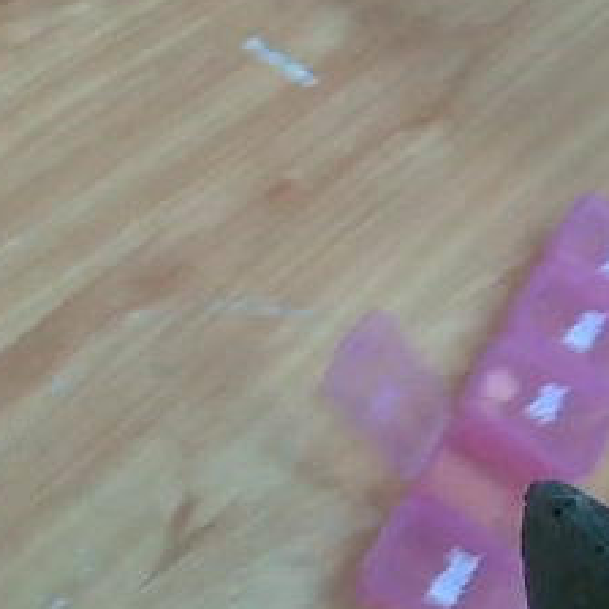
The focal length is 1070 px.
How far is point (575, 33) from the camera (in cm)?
37.2
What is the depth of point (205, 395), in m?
0.295
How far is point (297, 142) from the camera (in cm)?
33.4
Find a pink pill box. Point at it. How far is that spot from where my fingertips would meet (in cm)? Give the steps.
Where the fingertips would meet: at (237, 495), depth ≈ 14.9 cm
Pink pill box: at (555, 379), depth ≈ 28.9 cm
Forward = object depth - fingertip depth = 28.9 - 14.9 = 14.0 cm
Right of the fingertips ≈ 8.6 cm
Down from the fingertips ≈ -1.4 cm
Straight-line distance = √(forward² + right² + down²) = √(14.0² + 8.6² + (-1.4)²) = 16.5 cm
